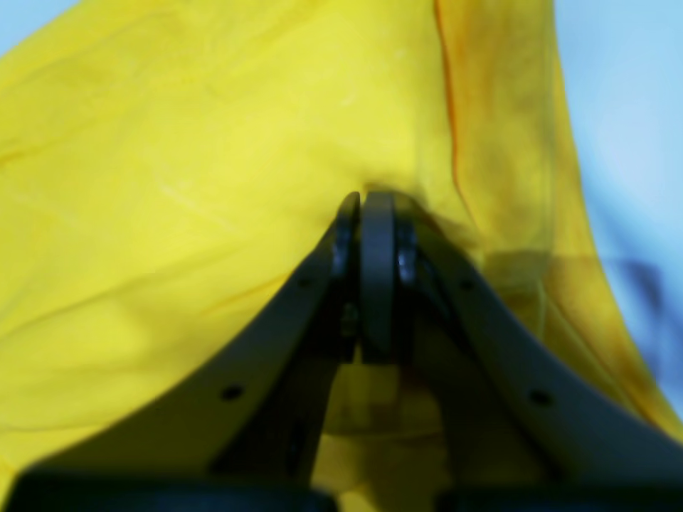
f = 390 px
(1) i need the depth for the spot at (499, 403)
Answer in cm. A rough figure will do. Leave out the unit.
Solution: 6
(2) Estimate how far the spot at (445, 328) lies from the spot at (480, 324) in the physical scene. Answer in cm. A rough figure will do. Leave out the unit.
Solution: 1
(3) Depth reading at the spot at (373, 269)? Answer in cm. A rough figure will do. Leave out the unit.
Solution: 9
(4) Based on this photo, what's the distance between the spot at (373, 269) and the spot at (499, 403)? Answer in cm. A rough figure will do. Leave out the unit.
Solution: 4
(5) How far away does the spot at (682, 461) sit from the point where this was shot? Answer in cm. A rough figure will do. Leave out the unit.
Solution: 4
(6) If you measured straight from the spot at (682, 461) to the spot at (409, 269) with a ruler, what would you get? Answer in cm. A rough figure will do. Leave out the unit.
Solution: 6
